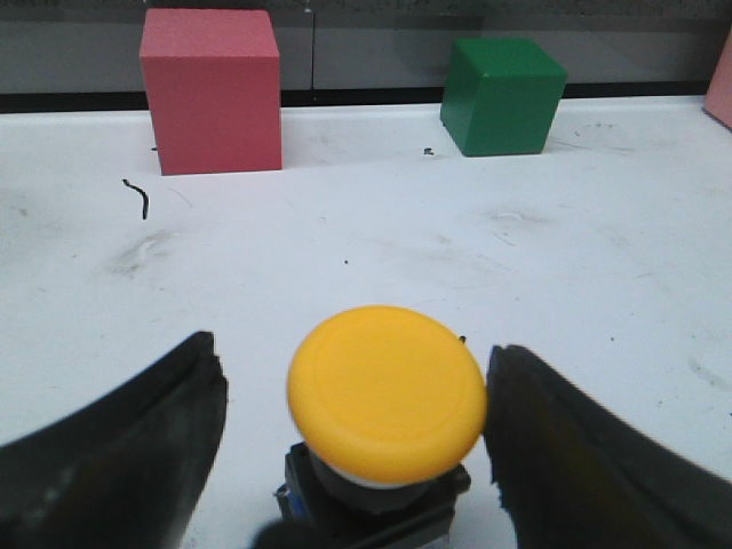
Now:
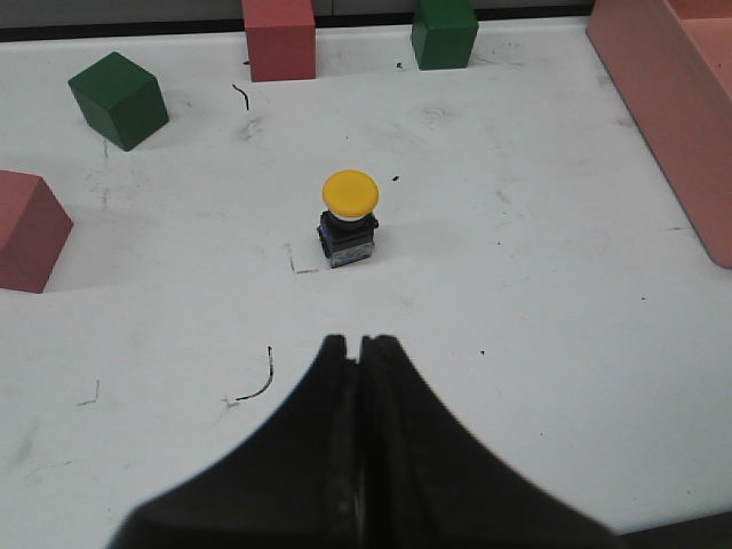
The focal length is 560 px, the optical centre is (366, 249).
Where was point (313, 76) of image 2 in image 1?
[278, 165]
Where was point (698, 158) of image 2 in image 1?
out of view
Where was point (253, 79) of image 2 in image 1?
[164, 171]
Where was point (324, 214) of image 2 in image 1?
[294, 454]
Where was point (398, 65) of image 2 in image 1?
[427, 151]
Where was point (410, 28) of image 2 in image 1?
[437, 107]
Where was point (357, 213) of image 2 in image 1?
[425, 457]
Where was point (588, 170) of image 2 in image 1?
out of view
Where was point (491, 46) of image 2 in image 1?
[569, 127]
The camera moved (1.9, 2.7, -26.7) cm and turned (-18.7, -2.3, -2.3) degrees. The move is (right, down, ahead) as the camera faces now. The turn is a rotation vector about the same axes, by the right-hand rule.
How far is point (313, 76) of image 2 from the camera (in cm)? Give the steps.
In image 1: (278, 165)
Lens distortion: small
Without the rotation = (278, 165) rotated by (18.7, 2.3, 2.3) degrees = (300, -42)
Parallax in y = -42 - 76 = -118 px
Pixels from centre = -42 - 249 = -291 px
Depth = (focal length · move down - pixels from centre · move ahead) / parallax = (560 · 2.7 - (-291) · (-26.7)) / (-118) = (1512 - 7769.7) / (-118) = -6257.7 / (-118) = 53.0 cm
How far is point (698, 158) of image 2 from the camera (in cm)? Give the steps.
In image 1: out of view, so can't triangulate
Depth by eye ≈ 45.5 cm
